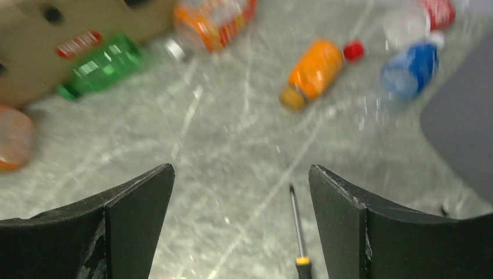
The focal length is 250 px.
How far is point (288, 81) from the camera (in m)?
0.40
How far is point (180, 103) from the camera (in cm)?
44.9
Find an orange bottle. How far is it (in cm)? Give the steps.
Location: (15, 123)
Edges: (17, 110), (17, 168)
Apparent size = 168 - 110 = 58 px
Physical size ≈ 9.9 cm
Distance from the camera = focal length · physical size / apparent size = 250 · 9.9 / 58 = 42.7 cm
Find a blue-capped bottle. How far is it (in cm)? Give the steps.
Location: (408, 72)
Edges: (404, 51), (431, 79)
Apparent size = √((431 - 404)² + (79 - 51)²) = 39 px
Physical size ≈ 5.9 cm
Distance from the camera = focal length · physical size / apparent size = 250 · 5.9 / 39 = 37.8 cm
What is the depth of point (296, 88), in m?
0.39
